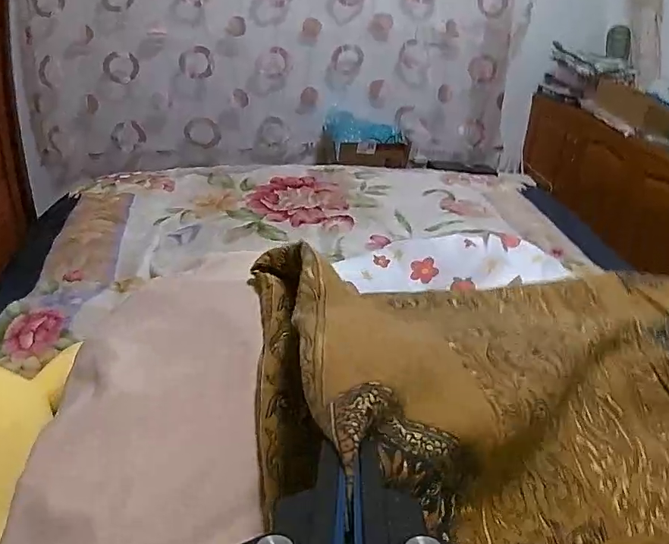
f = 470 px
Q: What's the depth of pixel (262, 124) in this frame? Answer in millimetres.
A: 1946 millimetres
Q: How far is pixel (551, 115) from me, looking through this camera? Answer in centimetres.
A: 197.3 centimetres
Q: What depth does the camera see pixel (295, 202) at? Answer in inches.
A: 46.2 inches
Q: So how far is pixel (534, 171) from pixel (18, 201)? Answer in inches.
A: 84.8 inches
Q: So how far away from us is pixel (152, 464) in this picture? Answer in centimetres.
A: 18.8 centimetres
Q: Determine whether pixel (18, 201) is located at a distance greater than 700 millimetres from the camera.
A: yes
